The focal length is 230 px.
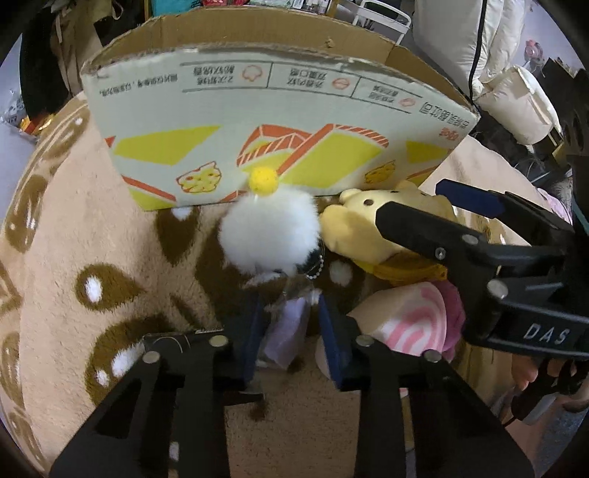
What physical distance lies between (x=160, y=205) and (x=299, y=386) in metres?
0.154

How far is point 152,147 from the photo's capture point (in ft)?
0.298

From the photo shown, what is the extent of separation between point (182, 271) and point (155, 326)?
0.041 meters

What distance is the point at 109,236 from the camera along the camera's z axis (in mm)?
127

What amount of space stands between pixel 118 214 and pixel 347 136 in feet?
0.548

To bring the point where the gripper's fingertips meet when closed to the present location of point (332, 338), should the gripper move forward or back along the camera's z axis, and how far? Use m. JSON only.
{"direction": "back", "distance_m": 0.046}

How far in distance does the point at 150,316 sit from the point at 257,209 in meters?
0.097

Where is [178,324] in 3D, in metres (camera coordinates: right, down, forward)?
(-0.071, 0.053, 0.123)

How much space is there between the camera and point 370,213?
13.2 cm

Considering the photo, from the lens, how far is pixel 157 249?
0.439 ft

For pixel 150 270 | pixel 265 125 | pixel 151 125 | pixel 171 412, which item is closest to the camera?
pixel 171 412

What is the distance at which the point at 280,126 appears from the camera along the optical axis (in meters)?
0.102

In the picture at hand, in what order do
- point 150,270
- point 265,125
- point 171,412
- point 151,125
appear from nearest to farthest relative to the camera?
1. point 171,412
2. point 151,125
3. point 265,125
4. point 150,270

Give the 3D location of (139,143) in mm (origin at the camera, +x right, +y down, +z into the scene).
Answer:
(-74, -47, 85)

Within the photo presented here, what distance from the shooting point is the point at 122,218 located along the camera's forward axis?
133 millimetres

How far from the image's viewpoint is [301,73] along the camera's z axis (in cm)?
7.5

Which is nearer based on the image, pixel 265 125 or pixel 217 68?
pixel 217 68

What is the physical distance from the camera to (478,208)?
123mm

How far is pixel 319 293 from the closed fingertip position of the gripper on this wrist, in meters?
0.029

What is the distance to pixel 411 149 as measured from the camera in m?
0.135

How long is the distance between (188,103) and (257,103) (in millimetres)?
30

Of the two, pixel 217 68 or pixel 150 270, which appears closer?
pixel 217 68

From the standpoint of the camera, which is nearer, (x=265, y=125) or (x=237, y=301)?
(x=265, y=125)

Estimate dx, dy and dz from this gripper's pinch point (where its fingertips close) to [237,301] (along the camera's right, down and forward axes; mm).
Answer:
(-34, 5, 9)

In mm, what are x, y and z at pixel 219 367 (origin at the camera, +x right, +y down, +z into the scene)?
(-25, 44, 67)

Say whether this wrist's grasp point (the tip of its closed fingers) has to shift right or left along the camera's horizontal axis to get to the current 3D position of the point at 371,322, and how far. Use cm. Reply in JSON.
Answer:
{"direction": "right", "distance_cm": 4.2}
